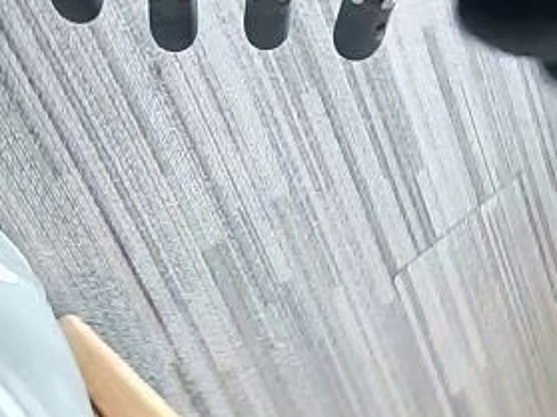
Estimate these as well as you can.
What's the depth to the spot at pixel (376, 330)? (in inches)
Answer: 34.5
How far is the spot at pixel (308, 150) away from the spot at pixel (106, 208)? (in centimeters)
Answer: 26.3
